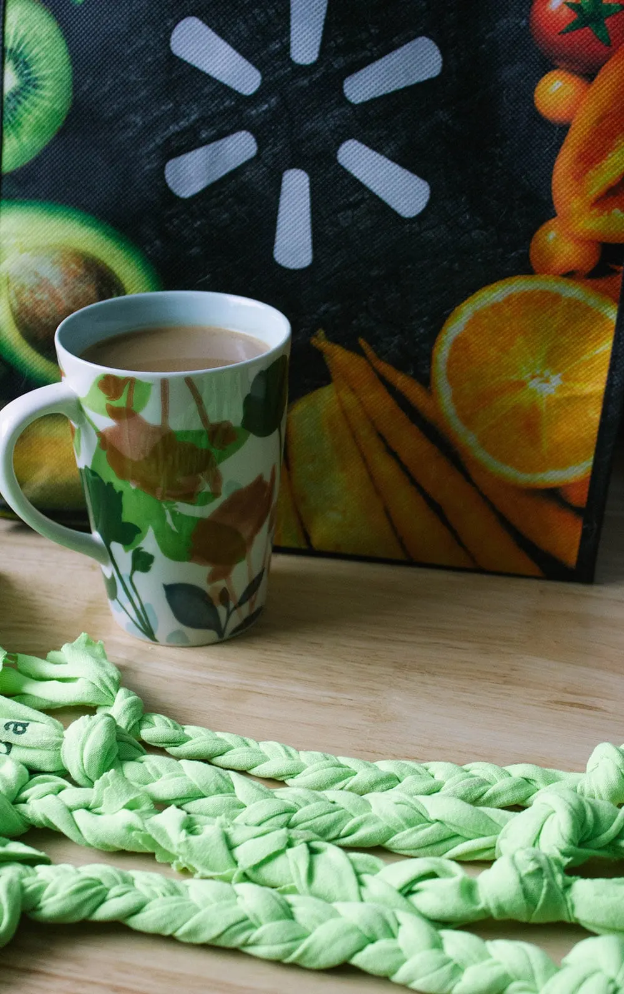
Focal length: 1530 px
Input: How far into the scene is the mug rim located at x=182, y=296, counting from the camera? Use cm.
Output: 60.4 centimeters
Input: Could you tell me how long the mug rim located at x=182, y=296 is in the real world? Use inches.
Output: 3.5 inches
